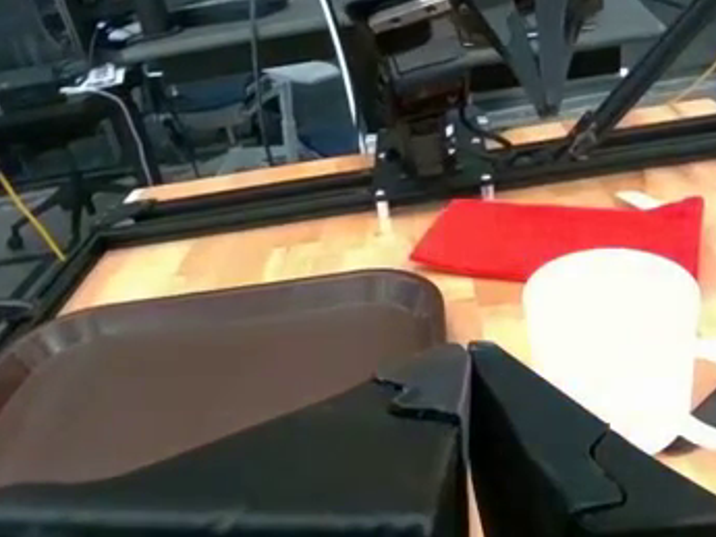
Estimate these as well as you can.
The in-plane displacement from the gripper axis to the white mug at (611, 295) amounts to 109 mm to the right and 83 mm down.
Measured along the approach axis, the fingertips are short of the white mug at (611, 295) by 229 mm.
